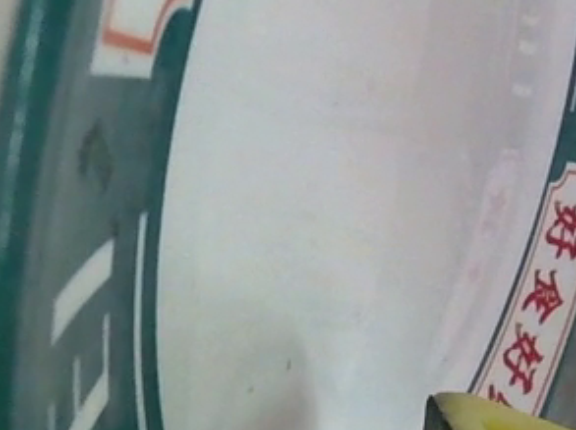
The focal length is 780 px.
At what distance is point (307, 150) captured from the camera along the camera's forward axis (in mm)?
122

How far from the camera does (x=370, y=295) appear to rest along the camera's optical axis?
0.14 meters

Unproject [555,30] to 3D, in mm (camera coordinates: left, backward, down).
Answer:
(-56, -159, -39)

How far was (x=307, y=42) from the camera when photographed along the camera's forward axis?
0.374 ft

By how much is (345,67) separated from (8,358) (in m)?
0.09

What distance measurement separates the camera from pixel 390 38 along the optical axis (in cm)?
12.8

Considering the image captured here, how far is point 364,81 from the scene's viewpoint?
12.7 cm

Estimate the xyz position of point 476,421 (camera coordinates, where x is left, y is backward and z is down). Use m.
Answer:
(-0.020, -0.084, 0.022)

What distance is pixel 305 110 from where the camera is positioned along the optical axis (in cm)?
11.9

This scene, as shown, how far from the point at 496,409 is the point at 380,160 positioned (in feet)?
0.19

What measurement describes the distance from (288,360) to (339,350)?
15 mm

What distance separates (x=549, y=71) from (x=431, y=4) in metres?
0.04

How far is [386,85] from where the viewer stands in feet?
0.43

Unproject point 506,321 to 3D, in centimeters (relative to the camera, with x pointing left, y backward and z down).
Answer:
(-4.7, -17.1, 2.3)

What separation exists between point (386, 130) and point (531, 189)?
0.05 m

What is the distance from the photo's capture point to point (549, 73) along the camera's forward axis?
16.3 centimetres

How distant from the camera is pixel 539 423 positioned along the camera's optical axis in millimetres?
84
